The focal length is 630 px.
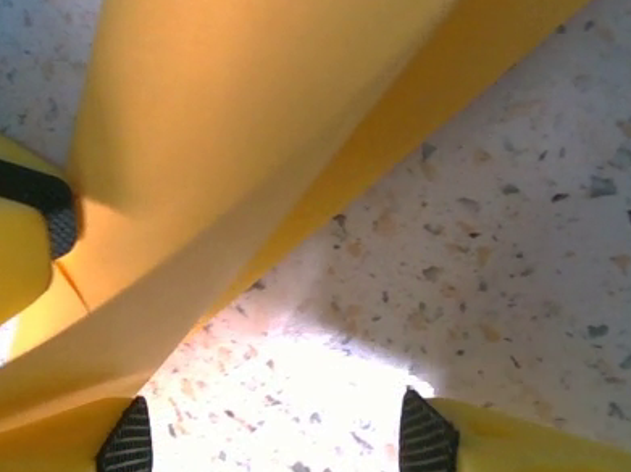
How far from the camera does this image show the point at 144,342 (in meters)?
0.126

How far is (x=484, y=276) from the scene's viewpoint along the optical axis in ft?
0.312

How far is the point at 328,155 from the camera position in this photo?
9.9cm

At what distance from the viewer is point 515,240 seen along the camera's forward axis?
0.092 metres

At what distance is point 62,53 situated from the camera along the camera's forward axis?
0.123 m

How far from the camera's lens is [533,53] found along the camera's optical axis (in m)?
0.084

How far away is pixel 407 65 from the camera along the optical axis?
90 mm

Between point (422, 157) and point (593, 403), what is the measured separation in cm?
4.2

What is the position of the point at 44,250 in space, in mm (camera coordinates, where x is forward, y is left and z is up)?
(101, 45, -2)

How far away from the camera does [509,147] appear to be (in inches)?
3.50

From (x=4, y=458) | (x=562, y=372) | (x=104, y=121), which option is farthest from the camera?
(x=104, y=121)

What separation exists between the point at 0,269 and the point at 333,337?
0.055m

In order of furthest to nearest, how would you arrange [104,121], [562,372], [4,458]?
[104,121], [562,372], [4,458]

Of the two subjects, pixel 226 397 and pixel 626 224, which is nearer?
pixel 626 224

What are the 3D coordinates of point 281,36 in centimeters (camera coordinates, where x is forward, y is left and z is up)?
(9.7, 0.5, 3.1)

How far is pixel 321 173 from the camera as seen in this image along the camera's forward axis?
101 mm

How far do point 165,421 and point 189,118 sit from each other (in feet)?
0.217

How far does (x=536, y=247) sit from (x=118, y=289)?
0.079m

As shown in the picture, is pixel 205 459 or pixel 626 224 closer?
pixel 626 224

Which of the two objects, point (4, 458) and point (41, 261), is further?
point (41, 261)

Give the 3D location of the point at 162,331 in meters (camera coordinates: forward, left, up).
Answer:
(0.126, 0.031, -0.019)

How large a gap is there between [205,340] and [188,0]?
2.50 inches
